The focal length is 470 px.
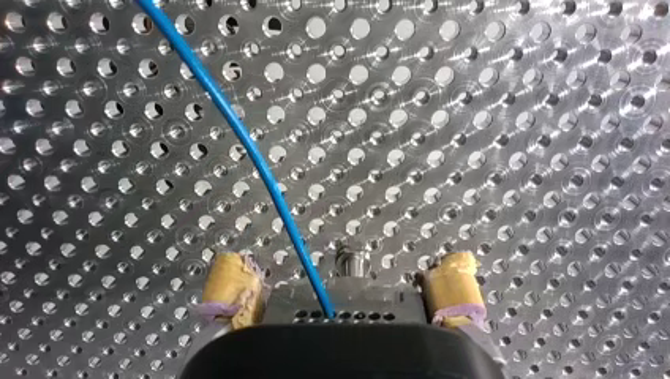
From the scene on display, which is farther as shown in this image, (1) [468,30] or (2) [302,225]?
(2) [302,225]

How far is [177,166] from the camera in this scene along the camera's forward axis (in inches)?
9.66

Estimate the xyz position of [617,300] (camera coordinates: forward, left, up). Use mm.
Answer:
(265, -155, -54)

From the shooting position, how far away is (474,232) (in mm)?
253

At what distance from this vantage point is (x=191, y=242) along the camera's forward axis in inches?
10.35

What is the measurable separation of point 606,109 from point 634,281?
10.0 cm

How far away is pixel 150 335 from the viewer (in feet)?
0.953

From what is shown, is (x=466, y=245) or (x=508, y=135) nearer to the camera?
(x=508, y=135)

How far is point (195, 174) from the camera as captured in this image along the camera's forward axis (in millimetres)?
247

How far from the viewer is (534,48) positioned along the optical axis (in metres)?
0.215

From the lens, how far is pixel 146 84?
0.230m

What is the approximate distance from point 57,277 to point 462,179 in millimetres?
233

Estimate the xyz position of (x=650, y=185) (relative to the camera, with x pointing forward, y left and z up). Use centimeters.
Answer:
(23.8, -15.6, 0.9)

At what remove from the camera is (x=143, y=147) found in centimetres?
24.2

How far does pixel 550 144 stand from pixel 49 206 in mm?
262

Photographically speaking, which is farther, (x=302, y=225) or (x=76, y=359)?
(x=76, y=359)

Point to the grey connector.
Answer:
(348, 300)

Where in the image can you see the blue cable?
(261, 169)
